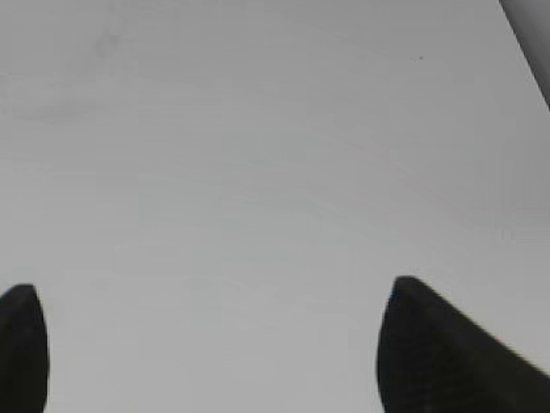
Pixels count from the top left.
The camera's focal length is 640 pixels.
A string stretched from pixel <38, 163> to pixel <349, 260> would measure twenty centimetres.
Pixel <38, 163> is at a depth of thirty-nine centimetres.
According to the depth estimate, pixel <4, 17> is forty-six centimetres from the camera.
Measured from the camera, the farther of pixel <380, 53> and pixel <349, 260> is pixel <380, 53>.
